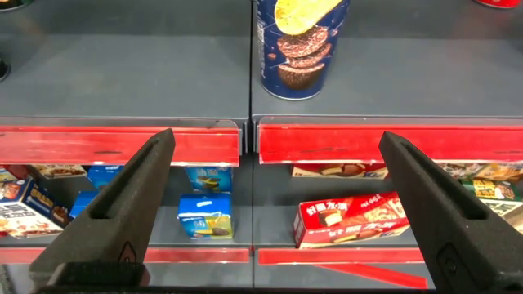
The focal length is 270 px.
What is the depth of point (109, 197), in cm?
8.2
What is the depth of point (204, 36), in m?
0.329
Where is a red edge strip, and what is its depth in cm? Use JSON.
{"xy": [13, 256], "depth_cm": 57.6}
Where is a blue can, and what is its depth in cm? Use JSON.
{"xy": [298, 24], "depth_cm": 20.1}
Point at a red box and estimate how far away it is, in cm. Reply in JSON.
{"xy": [340, 220], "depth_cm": 48.9}
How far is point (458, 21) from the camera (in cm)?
34.7
